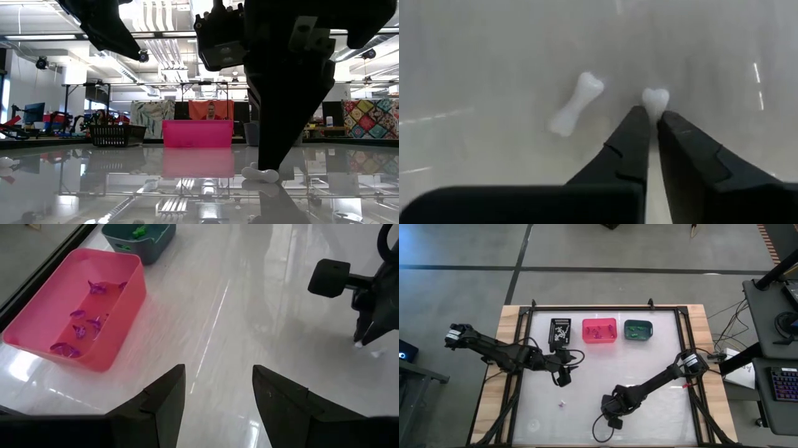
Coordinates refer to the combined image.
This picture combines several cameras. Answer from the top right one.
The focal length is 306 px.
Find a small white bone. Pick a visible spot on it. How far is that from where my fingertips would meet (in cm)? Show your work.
Where the fingertips would meet: pixel (661, 126), depth ≈ 10.9 cm
Small white bone: pixel (655, 101), depth ≈ 10.2 cm
Ahead = object depth - fingertip depth = 10.2 - 10.9 = -0.7 cm
Right of the fingertips ≈ -0.3 cm
Down from the fingertips ≈ -1.0 cm
Distance = sqrt(ahead^2 + right^2 + down^2) = sqrt((-0.7)^2 + (-0.3)^2 + (-1.0)^2) = 1.3 cm
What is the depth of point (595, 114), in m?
0.106
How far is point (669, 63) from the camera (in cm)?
10.1
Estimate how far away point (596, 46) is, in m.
0.103
